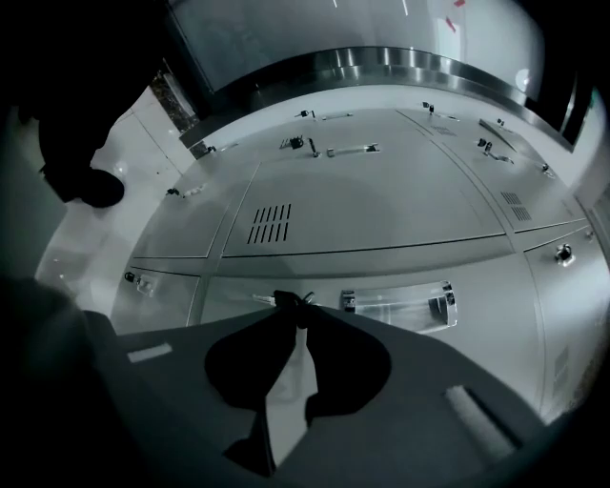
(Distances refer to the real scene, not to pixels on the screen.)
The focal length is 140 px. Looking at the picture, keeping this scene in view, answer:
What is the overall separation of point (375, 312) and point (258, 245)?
16.7cm

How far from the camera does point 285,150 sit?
1.097 ft

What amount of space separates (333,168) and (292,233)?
0.500 ft

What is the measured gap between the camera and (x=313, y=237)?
0.607 feet

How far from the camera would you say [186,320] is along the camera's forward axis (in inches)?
6.47

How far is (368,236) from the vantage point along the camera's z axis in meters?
0.168

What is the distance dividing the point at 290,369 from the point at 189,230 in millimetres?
321

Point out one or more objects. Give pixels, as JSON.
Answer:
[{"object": "small metal key", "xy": [304, 298]}]

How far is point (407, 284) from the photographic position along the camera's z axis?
0.431ft

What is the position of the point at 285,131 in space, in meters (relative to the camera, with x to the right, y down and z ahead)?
(-0.068, -0.381, 0.420)

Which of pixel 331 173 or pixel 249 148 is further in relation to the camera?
pixel 249 148

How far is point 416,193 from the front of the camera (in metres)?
0.181

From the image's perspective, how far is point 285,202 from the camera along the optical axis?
0.752 feet

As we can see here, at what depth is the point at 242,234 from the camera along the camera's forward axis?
21.6 cm

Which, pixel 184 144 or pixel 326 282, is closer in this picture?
pixel 326 282

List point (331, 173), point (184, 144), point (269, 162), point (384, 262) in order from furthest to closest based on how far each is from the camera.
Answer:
1. point (184, 144)
2. point (269, 162)
3. point (331, 173)
4. point (384, 262)

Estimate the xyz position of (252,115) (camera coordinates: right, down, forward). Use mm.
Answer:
(-221, -524, 464)

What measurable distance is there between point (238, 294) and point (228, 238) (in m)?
0.099
